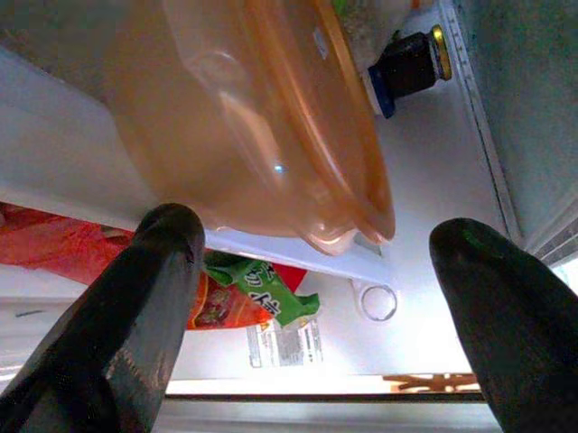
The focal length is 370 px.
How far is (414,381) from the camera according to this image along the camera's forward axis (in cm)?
45.3

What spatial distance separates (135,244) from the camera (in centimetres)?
7.9

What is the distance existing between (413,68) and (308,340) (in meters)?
0.380

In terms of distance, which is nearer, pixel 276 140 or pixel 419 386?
pixel 276 140

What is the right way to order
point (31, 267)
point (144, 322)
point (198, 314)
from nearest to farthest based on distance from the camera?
point (144, 322), point (31, 267), point (198, 314)

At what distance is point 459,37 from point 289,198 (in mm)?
484

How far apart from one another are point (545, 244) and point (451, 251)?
22.7cm

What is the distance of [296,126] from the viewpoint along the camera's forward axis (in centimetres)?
8.3

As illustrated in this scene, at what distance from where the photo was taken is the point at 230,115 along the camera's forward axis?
85mm

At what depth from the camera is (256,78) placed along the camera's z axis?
0.078 m

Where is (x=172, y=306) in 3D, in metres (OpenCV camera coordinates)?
(-0.025, 0.019, 0.077)

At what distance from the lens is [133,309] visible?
6.2cm

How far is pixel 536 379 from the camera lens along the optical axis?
0.205 ft

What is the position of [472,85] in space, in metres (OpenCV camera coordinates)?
(0.226, -0.162, 0.450)

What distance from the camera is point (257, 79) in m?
0.078

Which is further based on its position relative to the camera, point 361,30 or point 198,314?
point 198,314

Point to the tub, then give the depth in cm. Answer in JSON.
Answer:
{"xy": [263, 108], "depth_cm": 8.2}

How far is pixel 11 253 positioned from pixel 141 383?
0.249m
